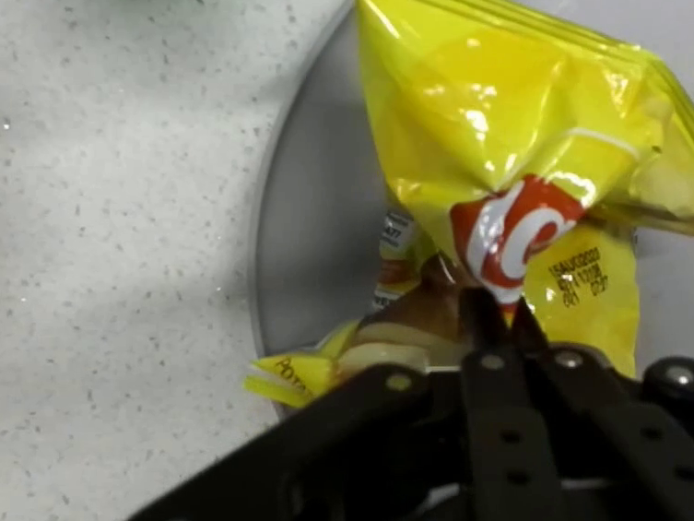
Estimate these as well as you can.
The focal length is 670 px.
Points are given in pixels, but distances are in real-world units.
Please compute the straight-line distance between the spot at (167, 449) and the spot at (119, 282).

~2.6 in

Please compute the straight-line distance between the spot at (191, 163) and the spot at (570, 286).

~5.0 in

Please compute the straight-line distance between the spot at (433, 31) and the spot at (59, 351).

~7.0 in

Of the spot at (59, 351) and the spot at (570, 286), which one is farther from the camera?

the spot at (59, 351)

